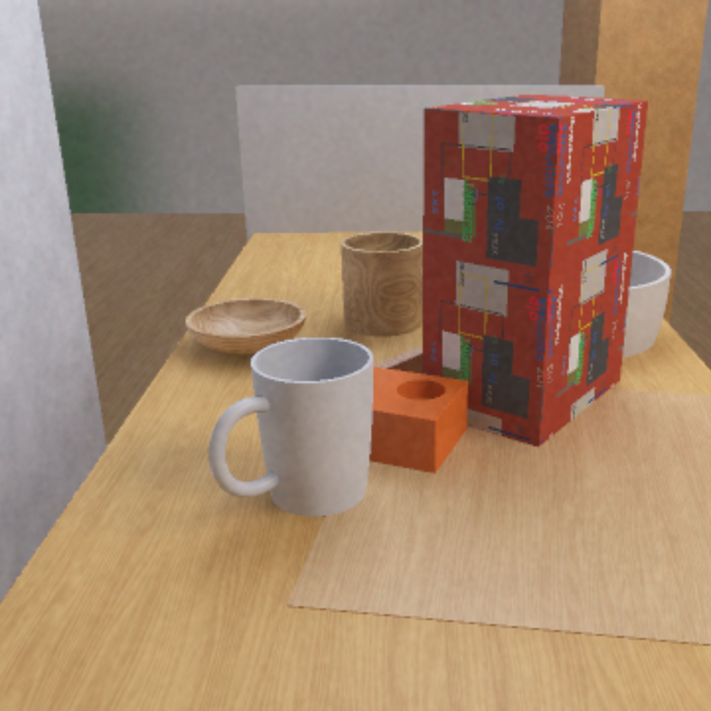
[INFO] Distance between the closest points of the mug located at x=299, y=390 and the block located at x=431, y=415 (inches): 0.5
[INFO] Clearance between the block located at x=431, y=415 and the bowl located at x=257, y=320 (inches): 5.7
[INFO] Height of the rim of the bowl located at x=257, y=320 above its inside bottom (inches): 1.1
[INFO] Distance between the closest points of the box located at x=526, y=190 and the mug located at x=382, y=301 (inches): 4.7
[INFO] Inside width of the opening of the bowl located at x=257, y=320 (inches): 4.2
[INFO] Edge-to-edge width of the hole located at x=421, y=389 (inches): 1.5
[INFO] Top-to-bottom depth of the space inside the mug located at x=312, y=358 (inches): 3.7
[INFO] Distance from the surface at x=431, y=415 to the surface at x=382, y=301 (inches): 11.0
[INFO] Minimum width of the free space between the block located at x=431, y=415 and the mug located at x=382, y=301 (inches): 7.2
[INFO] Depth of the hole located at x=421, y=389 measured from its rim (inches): 0.6
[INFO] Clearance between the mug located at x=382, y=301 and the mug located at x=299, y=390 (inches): 10.5
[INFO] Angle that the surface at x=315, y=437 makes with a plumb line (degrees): 3
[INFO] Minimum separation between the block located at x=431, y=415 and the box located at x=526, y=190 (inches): 0.2
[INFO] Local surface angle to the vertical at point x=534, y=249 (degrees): 0
